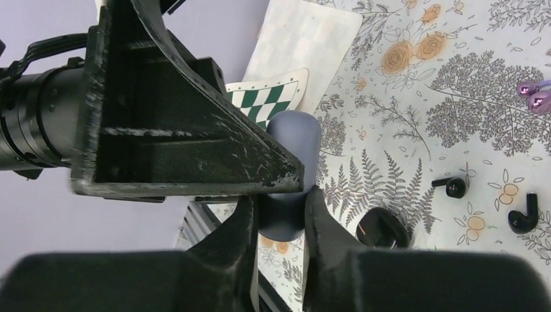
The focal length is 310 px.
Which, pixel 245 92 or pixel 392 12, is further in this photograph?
pixel 245 92

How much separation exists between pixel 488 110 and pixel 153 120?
10.41 inches

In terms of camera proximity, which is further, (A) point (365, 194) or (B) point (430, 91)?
(A) point (365, 194)

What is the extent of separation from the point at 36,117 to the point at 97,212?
60.3 cm

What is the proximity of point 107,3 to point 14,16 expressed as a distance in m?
0.582

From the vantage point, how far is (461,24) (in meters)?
0.293

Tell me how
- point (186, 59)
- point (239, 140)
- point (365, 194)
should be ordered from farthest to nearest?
point (365, 194) > point (186, 59) > point (239, 140)

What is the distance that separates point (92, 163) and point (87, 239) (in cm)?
69.0

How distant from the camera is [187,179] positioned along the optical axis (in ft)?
0.416

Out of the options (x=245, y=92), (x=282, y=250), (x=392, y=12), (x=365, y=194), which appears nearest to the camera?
(x=365, y=194)

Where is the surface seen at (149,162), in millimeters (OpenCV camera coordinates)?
(-53, 3, 131)

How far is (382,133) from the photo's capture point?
1.126 feet

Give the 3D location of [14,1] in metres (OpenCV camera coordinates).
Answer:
(-0.440, -0.260, 0.534)

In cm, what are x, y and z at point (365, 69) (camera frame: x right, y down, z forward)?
(11.3, -10.9, 38.6)

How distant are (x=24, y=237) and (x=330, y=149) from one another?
2.090 feet

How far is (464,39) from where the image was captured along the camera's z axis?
288mm

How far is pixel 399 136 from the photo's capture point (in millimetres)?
322

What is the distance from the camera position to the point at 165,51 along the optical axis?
12.9cm

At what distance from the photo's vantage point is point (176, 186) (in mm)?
120

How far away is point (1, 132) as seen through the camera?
6.63 inches

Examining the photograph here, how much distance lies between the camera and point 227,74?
0.746 metres

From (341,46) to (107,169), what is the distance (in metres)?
0.385

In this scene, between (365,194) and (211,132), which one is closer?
(211,132)
